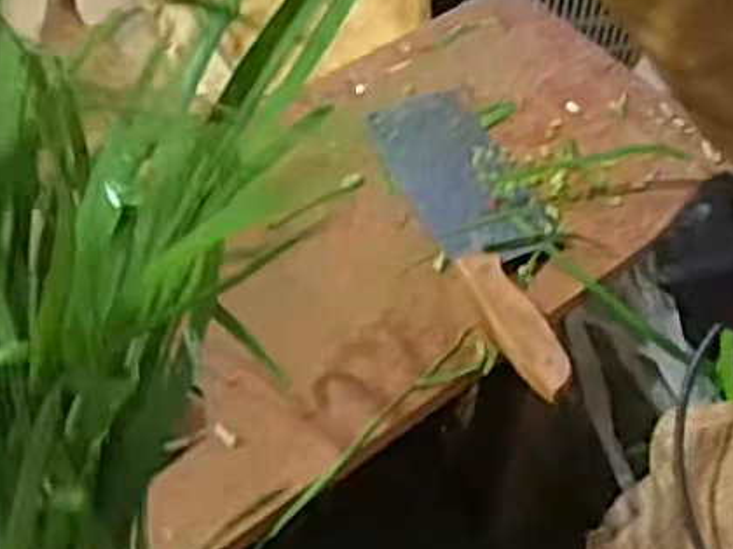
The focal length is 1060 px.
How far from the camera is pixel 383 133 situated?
2.586 ft

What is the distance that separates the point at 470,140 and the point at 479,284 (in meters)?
0.15

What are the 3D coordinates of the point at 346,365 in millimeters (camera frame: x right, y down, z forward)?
(-12, 56, 671)

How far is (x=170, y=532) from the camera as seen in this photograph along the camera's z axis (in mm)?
599

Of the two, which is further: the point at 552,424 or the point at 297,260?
the point at 552,424

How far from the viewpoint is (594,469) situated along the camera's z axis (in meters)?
0.91

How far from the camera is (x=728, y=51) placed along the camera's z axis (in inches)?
7.20

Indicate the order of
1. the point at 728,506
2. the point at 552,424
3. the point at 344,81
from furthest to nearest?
the point at 552,424 → the point at 344,81 → the point at 728,506

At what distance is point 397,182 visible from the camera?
2.499ft

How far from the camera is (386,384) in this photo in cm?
66.3

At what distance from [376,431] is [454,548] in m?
0.34

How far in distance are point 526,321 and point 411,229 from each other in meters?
0.11

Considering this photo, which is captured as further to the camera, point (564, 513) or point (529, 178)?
point (564, 513)

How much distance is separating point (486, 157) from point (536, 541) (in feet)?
1.16

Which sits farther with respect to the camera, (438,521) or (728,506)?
(438,521)

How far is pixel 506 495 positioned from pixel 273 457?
365mm

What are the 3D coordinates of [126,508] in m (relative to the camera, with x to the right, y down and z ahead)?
(-0.077, 0.075, 0.357)

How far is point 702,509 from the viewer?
0.51 meters

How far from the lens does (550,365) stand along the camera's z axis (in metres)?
0.64

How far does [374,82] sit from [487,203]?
0.16 metres

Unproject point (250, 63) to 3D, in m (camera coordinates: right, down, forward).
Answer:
(-0.040, -0.073, 0.367)

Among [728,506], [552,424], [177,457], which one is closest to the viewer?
[728,506]

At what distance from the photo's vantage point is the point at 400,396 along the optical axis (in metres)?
0.65
